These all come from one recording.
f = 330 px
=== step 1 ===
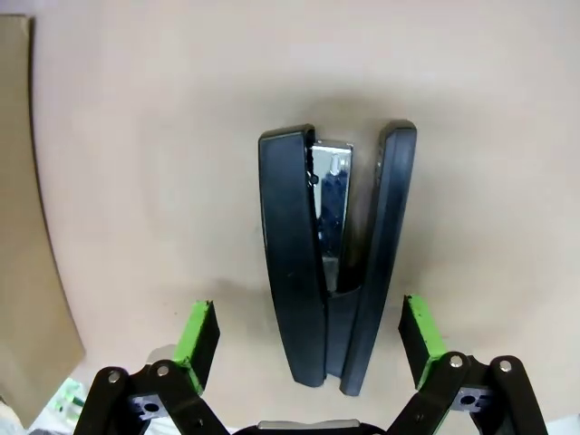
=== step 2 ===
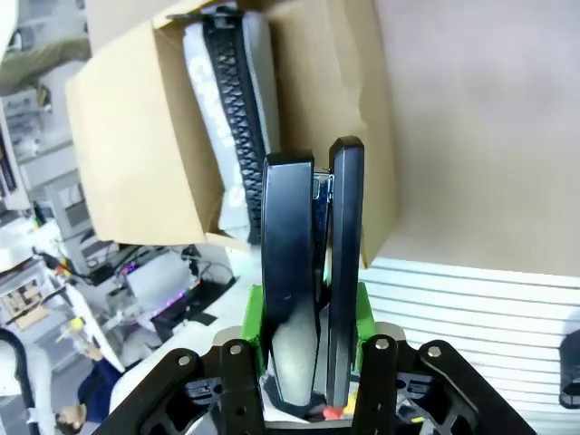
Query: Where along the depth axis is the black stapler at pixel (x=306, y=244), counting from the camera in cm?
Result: About 11.0 centimetres.
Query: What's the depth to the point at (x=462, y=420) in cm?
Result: About 7.9 centimetres.
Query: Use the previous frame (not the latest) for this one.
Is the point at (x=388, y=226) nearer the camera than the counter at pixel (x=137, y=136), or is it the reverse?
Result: The point at (x=388, y=226).
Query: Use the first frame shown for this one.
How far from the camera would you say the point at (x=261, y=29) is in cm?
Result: About 12.0 centimetres.
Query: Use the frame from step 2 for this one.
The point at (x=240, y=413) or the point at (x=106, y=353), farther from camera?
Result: The point at (x=106, y=353).
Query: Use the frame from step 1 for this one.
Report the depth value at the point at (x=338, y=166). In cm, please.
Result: About 11.8 centimetres.
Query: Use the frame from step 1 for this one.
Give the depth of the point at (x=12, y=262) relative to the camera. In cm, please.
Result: About 13.8 centimetres.
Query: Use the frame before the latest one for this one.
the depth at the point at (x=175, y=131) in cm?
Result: About 14.0 centimetres.
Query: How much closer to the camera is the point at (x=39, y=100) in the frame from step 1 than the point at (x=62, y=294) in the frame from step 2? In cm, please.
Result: 168.3 centimetres.
